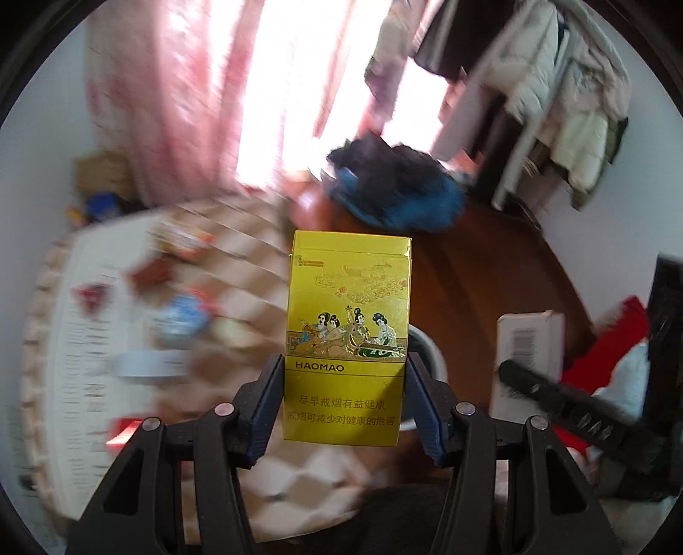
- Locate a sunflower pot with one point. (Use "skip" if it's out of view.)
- skip
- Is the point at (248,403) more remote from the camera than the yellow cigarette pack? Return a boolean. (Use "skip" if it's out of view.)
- False
